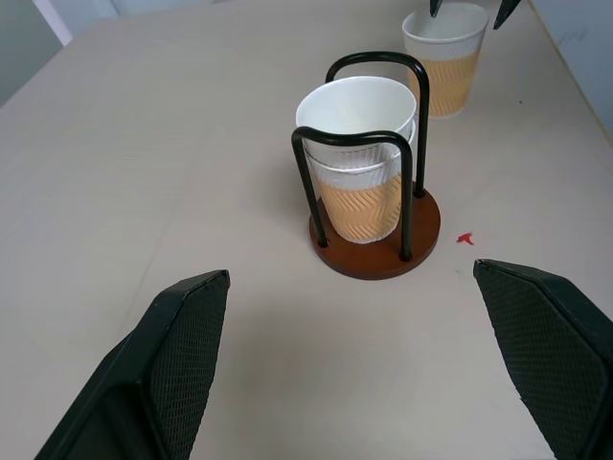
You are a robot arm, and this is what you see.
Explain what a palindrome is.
A palindrome is a word or phrase that reads the same forwards and backwards, such as "level".

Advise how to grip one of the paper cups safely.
Grip it gently around the sides so that the thin paper doesn't get crushed.

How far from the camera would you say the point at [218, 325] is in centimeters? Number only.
9.6

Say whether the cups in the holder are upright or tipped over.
The cups in the holder are upright.

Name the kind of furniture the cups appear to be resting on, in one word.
Table

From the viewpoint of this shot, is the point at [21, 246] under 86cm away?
Yep

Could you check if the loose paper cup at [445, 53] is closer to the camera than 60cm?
Yep

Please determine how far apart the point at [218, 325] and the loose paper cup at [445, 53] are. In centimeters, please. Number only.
30.8

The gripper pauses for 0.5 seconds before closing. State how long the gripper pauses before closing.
The gripper pauses for 0.5 seconds before closing.

